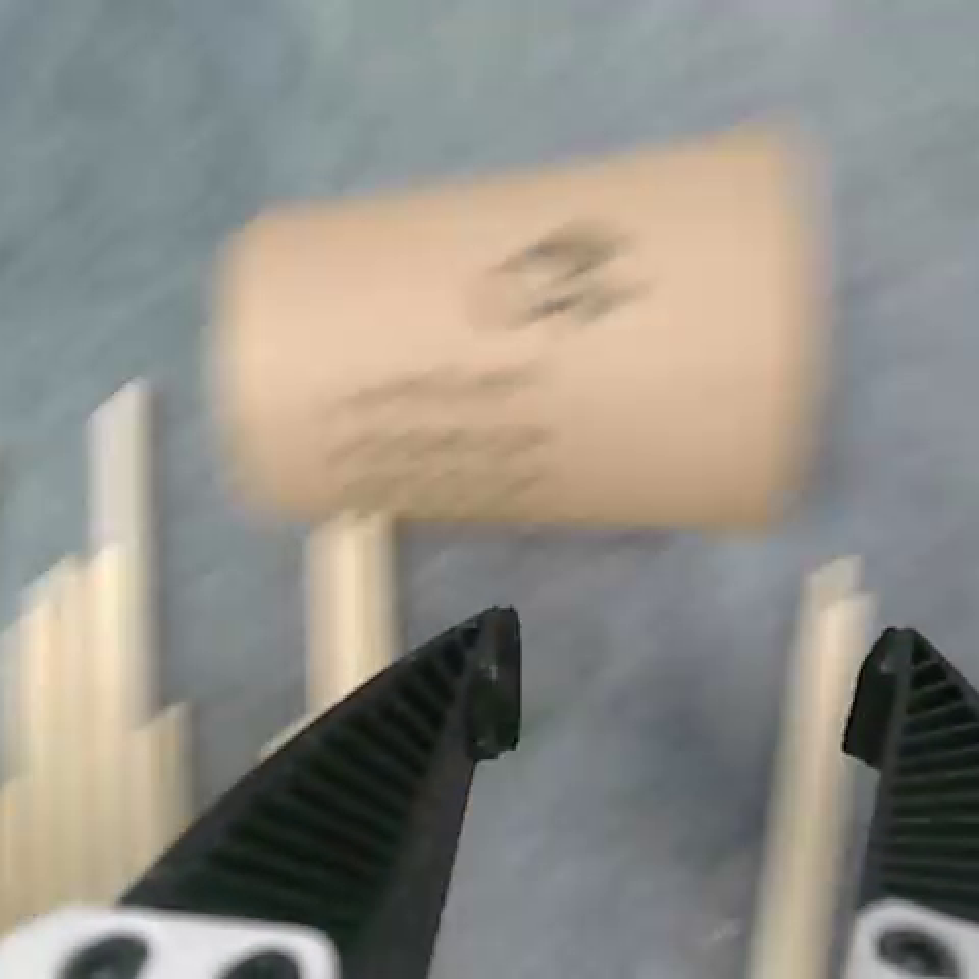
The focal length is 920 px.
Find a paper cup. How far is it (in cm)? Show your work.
Position in the image: (521, 327)
Endpoints: (514, 521), (523, 175)
Apparent size = √((523 − 514)² + (521 − 175)²) = 346 px
Actual size ≈ 5.8 cm
Distance from the camera = focal length × actual size ÷ apparent size = 920 × 5.8 ÷ 346 = 15.4 cm
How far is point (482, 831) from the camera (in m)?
0.189
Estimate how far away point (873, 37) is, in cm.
21.9
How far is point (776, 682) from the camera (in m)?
0.203
